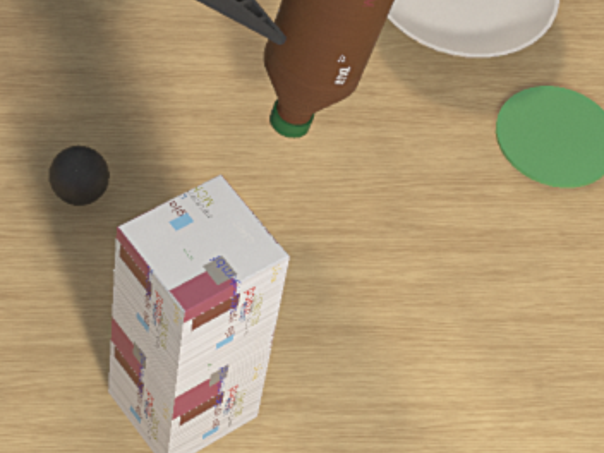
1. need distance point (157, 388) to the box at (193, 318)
102mm.
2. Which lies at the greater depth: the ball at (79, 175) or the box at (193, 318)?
The ball.
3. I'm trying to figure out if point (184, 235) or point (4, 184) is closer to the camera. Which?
Point (184, 235).
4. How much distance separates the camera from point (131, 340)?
1050mm.
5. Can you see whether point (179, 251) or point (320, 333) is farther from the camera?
Point (320, 333).
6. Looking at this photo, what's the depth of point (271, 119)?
1205mm.
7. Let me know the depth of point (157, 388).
1051mm.
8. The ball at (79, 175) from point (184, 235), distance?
229mm.
